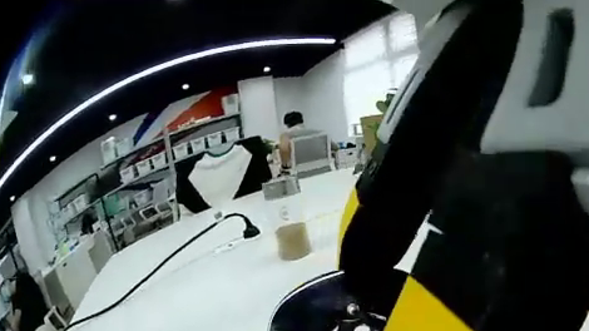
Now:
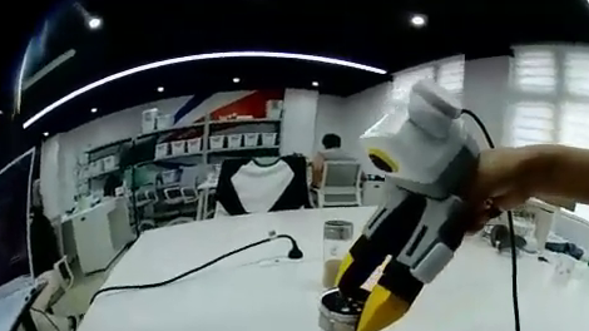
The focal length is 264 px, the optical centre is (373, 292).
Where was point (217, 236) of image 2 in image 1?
[177, 237]
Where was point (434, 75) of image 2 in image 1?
[385, 33]
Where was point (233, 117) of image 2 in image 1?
[191, 122]
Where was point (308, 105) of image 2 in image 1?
[265, 92]
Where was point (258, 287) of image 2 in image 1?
[208, 279]
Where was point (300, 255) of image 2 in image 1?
[256, 231]
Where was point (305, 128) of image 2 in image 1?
[266, 114]
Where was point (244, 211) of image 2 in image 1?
[208, 206]
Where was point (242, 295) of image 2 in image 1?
[189, 292]
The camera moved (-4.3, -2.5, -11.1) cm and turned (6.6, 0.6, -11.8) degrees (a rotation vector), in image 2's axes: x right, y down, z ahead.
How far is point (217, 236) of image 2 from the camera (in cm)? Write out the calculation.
Same point in image 1: (177, 237)
Lens distortion: too large to triangulate
Depth by eye ≈ 74.2 cm
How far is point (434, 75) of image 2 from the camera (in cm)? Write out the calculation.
Same point in image 1: (385, 33)
Lens distortion: too large to triangulate
Depth by eye ≈ 260.7 cm
